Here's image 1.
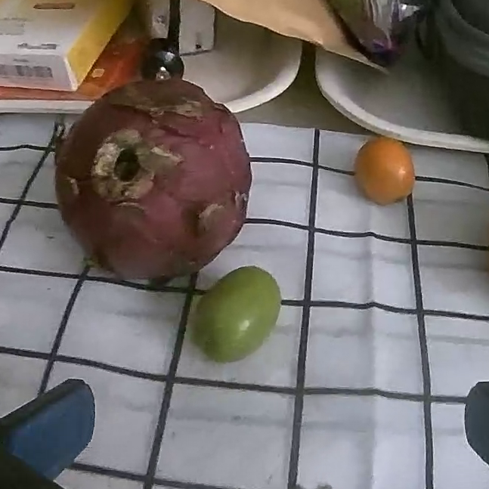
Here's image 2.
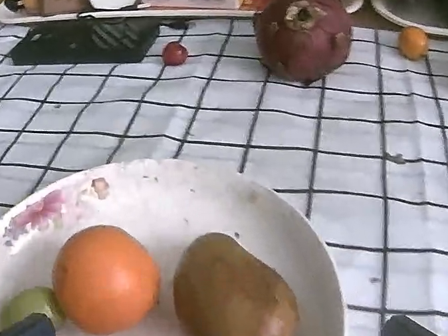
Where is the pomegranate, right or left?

right

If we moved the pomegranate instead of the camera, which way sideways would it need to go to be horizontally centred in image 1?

right

